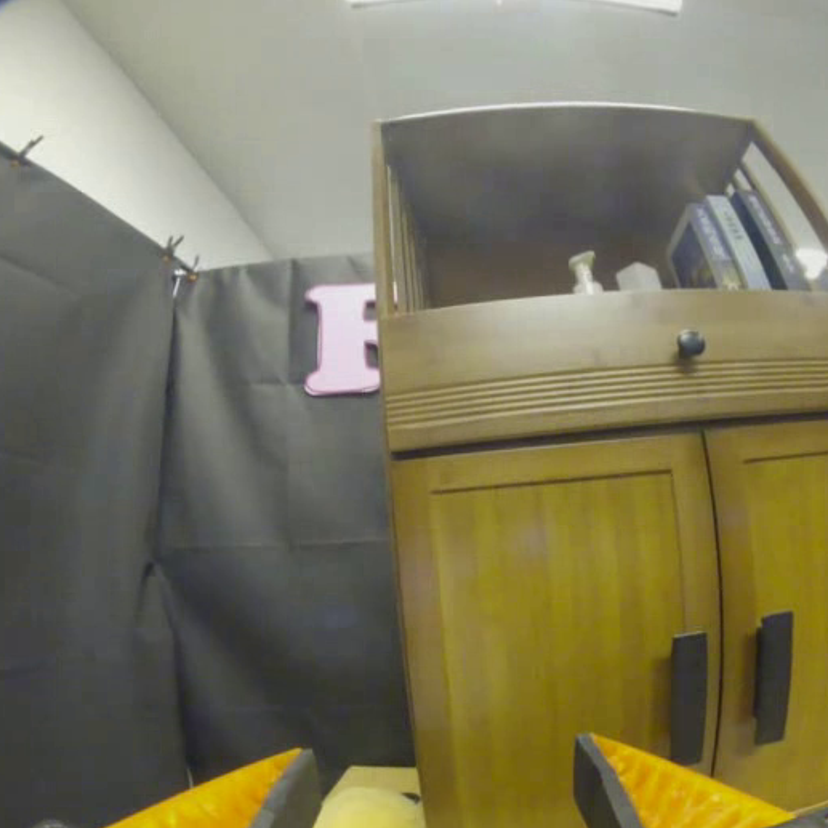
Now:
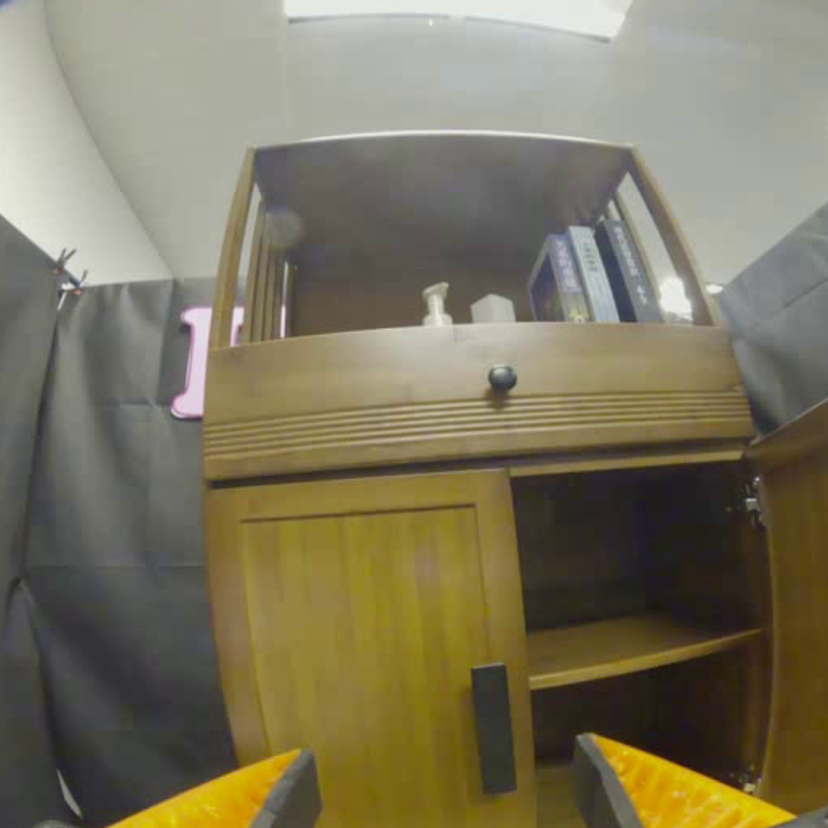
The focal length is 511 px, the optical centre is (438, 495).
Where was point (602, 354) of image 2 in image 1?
[770, 320]
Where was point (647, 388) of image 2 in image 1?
[810, 355]
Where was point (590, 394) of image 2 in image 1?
[771, 360]
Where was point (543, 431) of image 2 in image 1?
[733, 396]
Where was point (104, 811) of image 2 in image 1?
hidden
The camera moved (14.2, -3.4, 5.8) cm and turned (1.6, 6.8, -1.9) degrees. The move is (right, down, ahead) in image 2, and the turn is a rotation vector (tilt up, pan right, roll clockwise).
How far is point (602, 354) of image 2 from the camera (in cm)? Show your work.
In image 1: (770, 320)
Lens distortion: too large to triangulate
Depth by eye ~ 34.3 cm
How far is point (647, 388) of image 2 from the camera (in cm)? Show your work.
In image 1: (810, 355)
Lens distortion: too large to triangulate
Depth by eye ~ 33.3 cm
